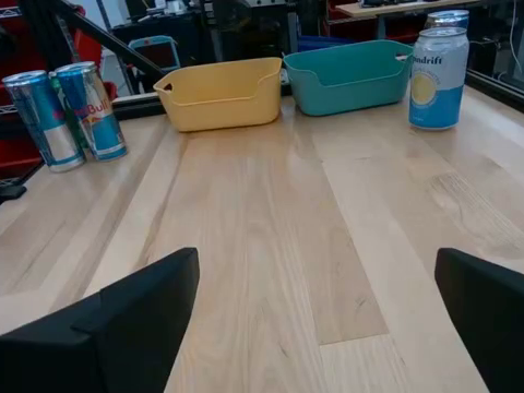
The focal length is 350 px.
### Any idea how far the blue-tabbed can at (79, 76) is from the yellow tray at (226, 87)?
24.9 cm.

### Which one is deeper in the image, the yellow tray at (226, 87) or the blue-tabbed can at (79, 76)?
The yellow tray.

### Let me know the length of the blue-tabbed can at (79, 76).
13.7 cm.

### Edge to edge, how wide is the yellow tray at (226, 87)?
18.4 cm.

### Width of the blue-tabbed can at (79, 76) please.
4.7 cm.

